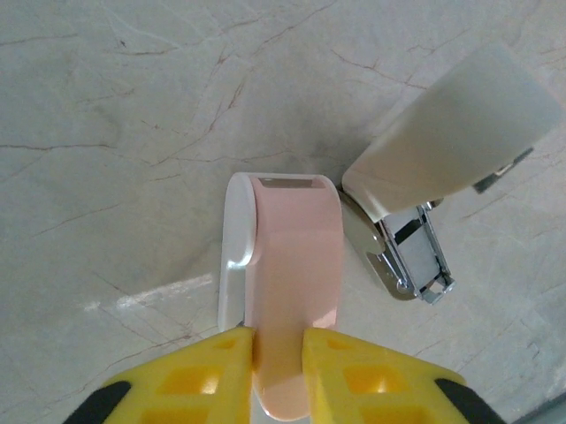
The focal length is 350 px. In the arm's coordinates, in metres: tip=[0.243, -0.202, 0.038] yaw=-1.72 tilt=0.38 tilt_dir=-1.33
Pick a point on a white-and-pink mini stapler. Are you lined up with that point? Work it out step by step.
White-and-pink mini stapler: pixel (296, 266)
Going straight down, the gripper lands at: (280, 344)
Error right in the picture ~ 0.004 m
Error up in the picture ~ 0.023 m
Picture right, in the arm's axes = (cos(yaw), sin(yaw)) = (cos(-1.72), sin(-1.72)) = (-0.149, -0.989)
Picture up, in the arm's axes = (-sin(yaw), cos(yaw)) = (0.989, -0.149)
Move = error right * picture right + error up * picture up = 0.004 * (-0.149, -0.989) + 0.023 * (0.989, -0.149) = (0.022, -0.007) m
New position = tip + move = (0.243, -0.202) + (0.022, -0.007) = (0.265, -0.209) m
Distance to move = sqrt(0.022**2 + (-0.007)**2) = 0.023 m
Lined up (within 0.02 m)? 0.023 >= 0.02, so no
